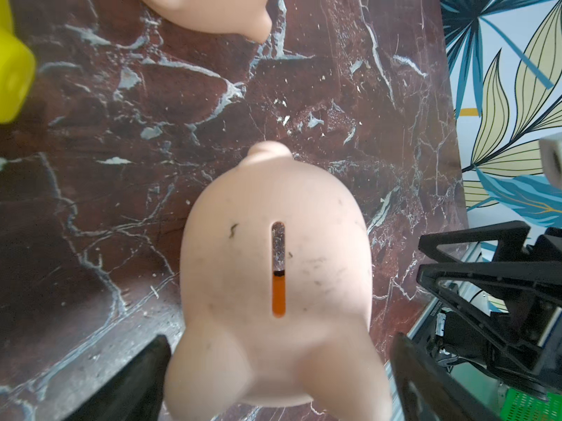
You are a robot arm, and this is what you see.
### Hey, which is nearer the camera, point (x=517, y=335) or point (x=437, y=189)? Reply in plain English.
Point (x=517, y=335) is in front.

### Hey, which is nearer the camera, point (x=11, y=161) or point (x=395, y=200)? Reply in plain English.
Point (x=11, y=161) is in front.

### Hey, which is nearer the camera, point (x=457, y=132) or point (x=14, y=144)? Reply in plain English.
Point (x=14, y=144) is in front.

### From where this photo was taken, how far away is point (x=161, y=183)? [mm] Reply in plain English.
I'd estimate 156 millimeters.

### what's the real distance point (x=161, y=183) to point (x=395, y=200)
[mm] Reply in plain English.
314 millimeters

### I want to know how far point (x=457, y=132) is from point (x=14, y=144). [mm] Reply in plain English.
Straight line: 746 millimeters.

